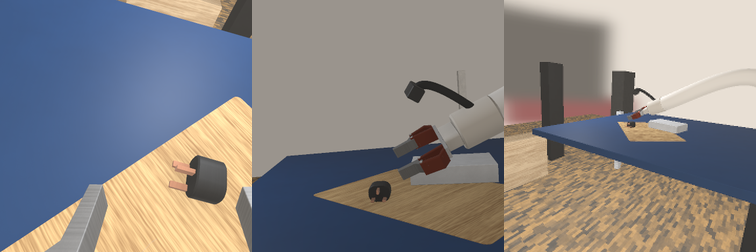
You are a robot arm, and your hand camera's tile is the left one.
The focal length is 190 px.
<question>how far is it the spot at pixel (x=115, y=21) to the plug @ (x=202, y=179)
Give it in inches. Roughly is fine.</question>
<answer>12</answer>
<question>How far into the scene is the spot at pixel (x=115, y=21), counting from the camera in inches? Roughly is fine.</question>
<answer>13</answer>
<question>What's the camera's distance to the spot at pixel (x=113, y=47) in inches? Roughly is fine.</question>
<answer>12</answer>
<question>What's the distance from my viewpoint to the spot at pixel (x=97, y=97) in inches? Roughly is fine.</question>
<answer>10</answer>
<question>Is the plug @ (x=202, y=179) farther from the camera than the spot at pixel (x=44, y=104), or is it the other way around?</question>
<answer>spot at pixel (x=44, y=104)</answer>
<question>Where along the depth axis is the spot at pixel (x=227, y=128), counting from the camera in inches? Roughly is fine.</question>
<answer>9</answer>
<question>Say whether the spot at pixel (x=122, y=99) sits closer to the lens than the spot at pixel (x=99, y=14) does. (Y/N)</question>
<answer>Y</answer>
